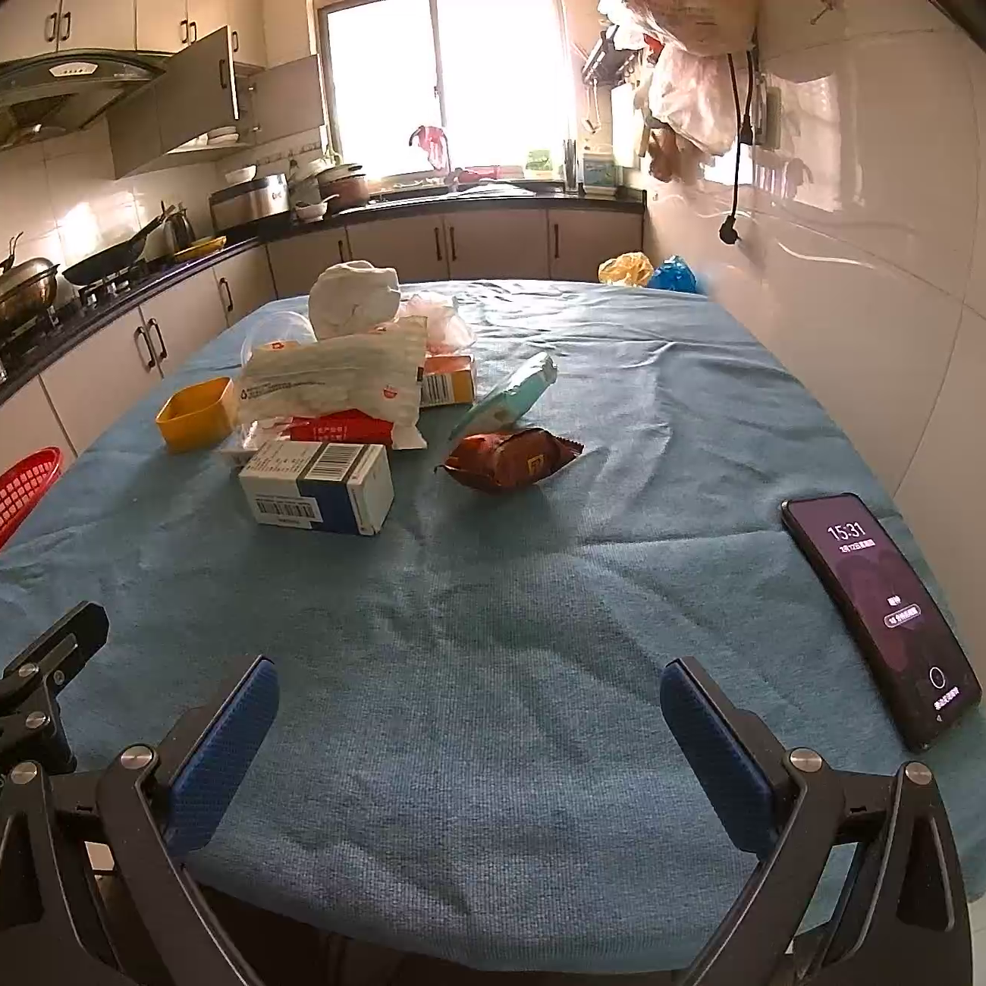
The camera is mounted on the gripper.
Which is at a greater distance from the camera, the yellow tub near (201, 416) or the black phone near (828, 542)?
the yellow tub

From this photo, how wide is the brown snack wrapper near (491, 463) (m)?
0.029 m

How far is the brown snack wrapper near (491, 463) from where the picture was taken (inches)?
9.1 in

